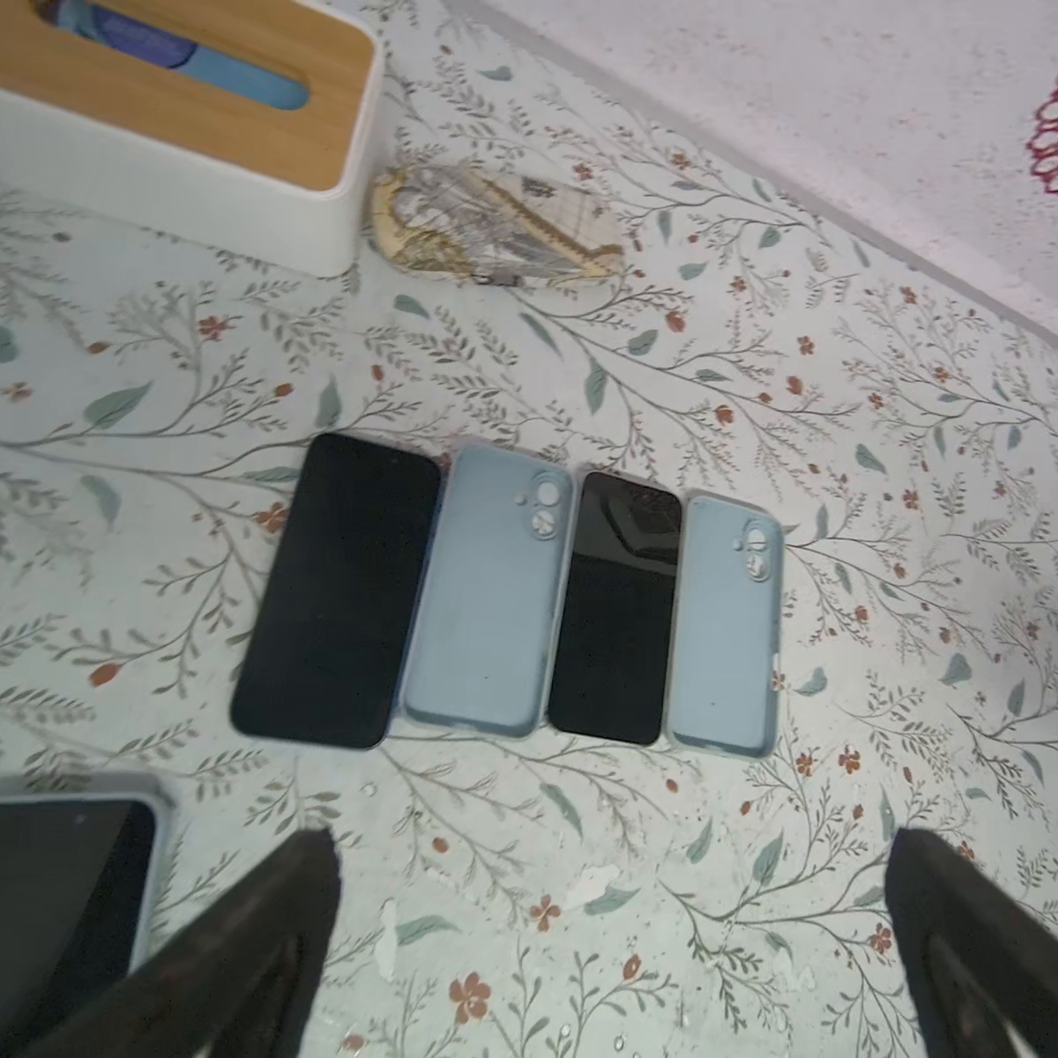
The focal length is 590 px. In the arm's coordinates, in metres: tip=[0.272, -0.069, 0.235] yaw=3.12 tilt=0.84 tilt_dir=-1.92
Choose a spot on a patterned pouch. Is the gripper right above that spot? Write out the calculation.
Patterned pouch: at (495, 230)
Where the gripper would land: (450, 778)
Gap right in the image ≈ 0.000 m
Gap up in the image ≈ 0.291 m
Image right, in the arm's axes = (cos(yaw), sin(yaw)) = (cos(3.12), sin(3.12)) = (-1.000, 0.022)
Image up, in the arm's axes = (-sin(yaw), cos(yaw)) = (-0.022, -1.000)
Move = gap right * image right + gap up * image up = 0.000 * (-1.000, 0.022) + 0.291 * (-0.022, -1.000) = (-0.006, -0.291) m
Goal = tip + move = (0.272, -0.069) + (-0.006, -0.291) = (0.266, -0.360) m
Length of the move = sqrt((-0.006)^2 + (-0.291)^2) = 0.291 m
Lined up (within 0.02 m)? 0.291 >= 0.02, so no
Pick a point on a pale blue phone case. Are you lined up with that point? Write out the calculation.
Pale blue phone case: at (37, 906)
Where the gripper would land: (450, 778)
Gap right in the image ≈ -0.152 m
Gap up in the image ≈ -0.039 m
Image right, in the arm's axes = (cos(yaw), sin(yaw)) = (cos(3.12), sin(3.12)) = (-1.000, 0.022)
Image up, in the arm's axes = (-sin(yaw), cos(yaw)) = (-0.022, -1.000)
Move = gap right * image right + gap up * image up = -0.152 * (-1.000, 0.022) + (-0.039) * (-0.022, -1.000) = (0.153, 0.036) m
Goal = tip + move = (0.272, -0.069) + (0.153, 0.036) = (0.425, -0.033) m
Length of the move = sqrt(0.153^2 + 0.036^2) = 0.157 m
Lined up (within 0.02 m)? 0.157 >= 0.02, so no
